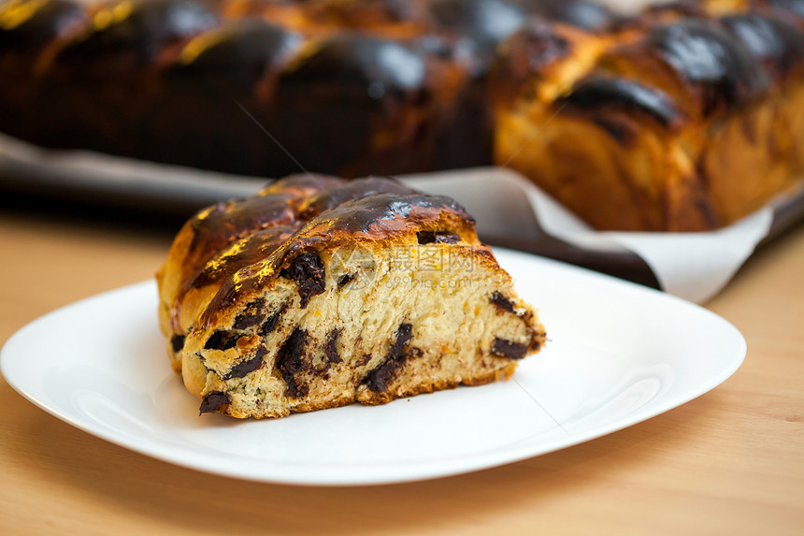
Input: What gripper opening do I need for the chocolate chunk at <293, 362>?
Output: 8 mm, roughly.
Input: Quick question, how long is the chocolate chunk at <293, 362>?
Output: close to 21 mm
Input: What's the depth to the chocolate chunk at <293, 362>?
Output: The camera is 374 mm from the chocolate chunk at <293, 362>.
